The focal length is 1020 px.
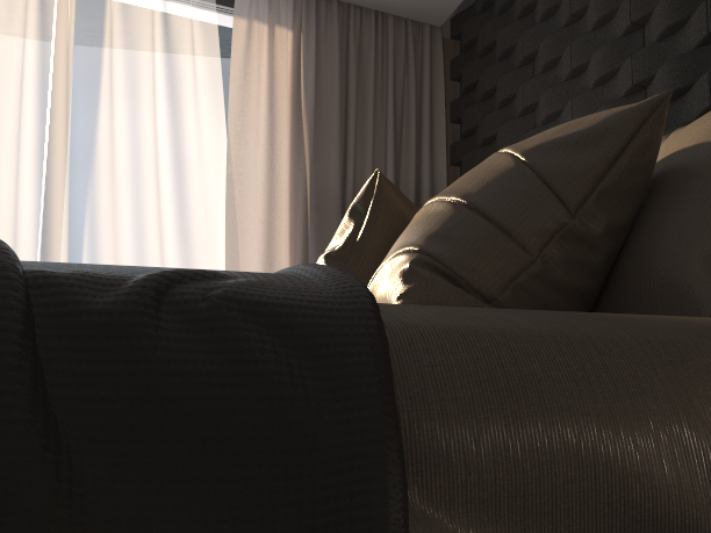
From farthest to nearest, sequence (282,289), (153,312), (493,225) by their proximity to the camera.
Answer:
(493,225), (282,289), (153,312)

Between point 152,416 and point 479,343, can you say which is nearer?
point 152,416

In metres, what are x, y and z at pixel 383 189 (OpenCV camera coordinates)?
(0.05, -0.14, 1.89)

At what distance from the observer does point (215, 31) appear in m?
4.38

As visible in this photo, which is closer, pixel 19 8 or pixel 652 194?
pixel 652 194

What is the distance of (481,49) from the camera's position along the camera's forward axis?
169 inches

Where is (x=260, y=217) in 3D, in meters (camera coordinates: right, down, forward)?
(-0.38, -0.20, 4.30)

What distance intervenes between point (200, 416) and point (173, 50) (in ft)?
12.4

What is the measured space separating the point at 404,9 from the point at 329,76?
1.61 feet

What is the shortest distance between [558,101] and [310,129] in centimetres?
123

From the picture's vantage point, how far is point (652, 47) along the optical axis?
2.95 meters

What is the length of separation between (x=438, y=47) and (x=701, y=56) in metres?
2.21

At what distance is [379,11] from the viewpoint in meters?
4.71

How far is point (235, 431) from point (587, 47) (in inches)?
115

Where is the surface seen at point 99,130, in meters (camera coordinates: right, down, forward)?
(-0.95, -0.51, 4.10)

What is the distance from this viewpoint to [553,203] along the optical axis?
1.52 metres

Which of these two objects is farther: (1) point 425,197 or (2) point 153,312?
(1) point 425,197

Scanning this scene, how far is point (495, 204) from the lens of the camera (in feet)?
5.09

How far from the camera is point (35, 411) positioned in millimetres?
649

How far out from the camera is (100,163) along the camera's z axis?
4.07 meters

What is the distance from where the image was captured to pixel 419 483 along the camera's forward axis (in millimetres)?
737

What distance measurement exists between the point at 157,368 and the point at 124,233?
11.5 ft

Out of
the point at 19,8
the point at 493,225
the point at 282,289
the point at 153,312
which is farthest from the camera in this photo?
the point at 19,8
